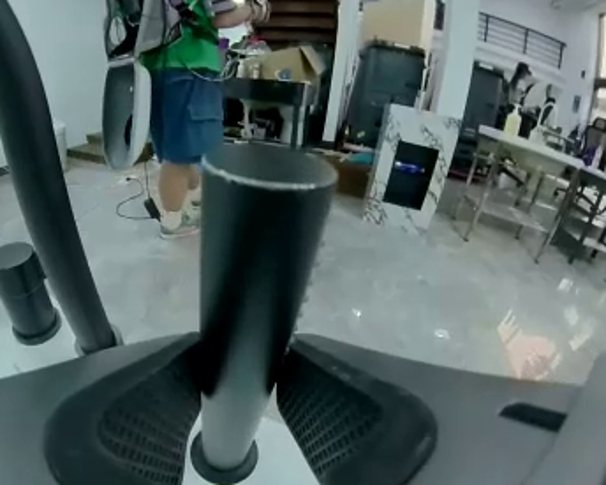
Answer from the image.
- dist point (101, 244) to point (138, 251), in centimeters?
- My estimate is 22.5 cm.
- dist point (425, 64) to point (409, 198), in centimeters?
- My estimate is 126.0 cm.
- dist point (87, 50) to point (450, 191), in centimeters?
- My estimate is 414.1 cm.
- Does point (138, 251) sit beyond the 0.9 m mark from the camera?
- yes
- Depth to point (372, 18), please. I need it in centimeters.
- Maybe 298.0 cm.
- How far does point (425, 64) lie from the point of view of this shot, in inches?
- About 78.3 in from the camera.
